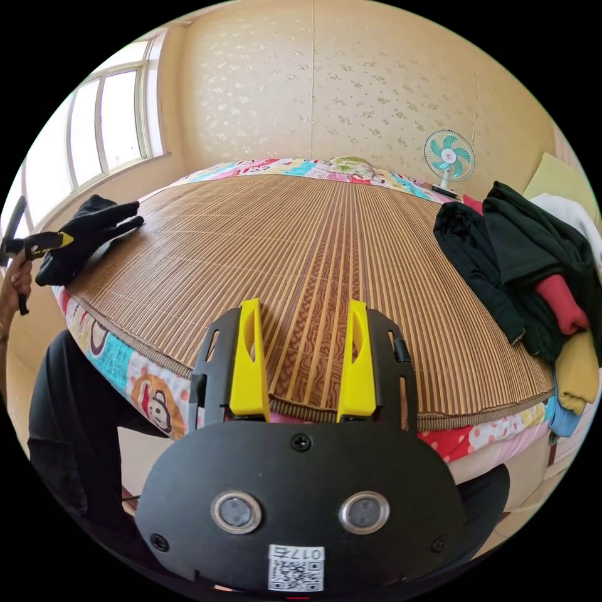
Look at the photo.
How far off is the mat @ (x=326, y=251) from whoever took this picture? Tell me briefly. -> Estimated at 11.0 inches.
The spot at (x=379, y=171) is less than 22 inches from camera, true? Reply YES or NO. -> NO.
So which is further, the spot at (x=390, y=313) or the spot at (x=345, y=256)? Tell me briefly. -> The spot at (x=345, y=256) lies farther out.
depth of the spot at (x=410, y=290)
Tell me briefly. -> Looks like 8.8 inches.
